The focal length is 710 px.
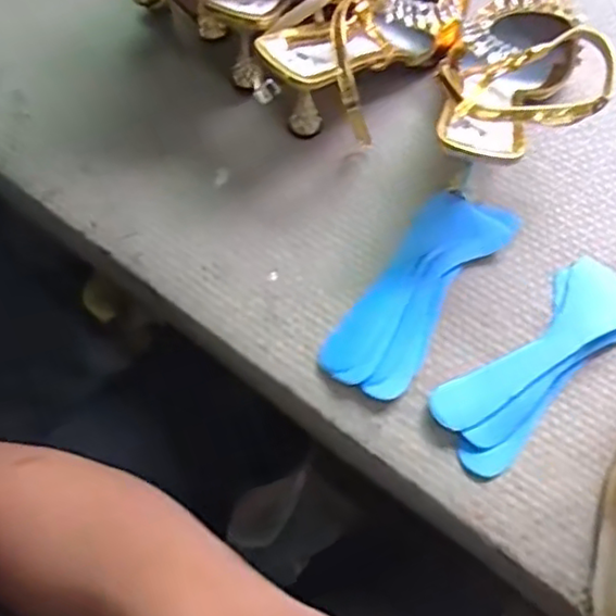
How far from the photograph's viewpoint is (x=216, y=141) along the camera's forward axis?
54.0cm

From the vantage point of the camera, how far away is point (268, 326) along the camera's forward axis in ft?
1.565

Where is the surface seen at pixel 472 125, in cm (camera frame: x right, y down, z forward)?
(10.4, -11.5, 43.7)

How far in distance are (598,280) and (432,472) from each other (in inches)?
6.86

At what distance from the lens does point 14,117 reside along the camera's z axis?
1.849 ft

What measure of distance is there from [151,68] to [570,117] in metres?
0.336

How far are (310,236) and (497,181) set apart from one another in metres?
0.142

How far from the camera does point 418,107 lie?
0.536m

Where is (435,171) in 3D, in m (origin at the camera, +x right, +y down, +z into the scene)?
(0.093, -0.100, 0.509)

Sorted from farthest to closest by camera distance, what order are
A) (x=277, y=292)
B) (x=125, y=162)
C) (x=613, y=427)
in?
(x=125, y=162)
(x=277, y=292)
(x=613, y=427)

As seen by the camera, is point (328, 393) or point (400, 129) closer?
point (328, 393)

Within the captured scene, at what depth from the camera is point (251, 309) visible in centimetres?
48.3

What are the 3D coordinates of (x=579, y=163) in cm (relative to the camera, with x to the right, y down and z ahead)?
(20.3, -10.8, 51.6)

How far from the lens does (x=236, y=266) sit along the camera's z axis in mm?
493

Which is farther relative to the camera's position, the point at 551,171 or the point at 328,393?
the point at 551,171

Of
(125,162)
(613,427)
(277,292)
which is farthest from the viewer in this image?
(125,162)

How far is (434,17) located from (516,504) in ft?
1.164

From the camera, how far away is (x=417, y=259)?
478mm

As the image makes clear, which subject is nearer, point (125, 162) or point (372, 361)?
point (372, 361)

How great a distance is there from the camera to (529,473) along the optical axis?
43.1 centimetres

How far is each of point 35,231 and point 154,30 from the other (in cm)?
87.6

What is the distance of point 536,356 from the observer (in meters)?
0.450

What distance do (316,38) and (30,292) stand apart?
1180 millimetres
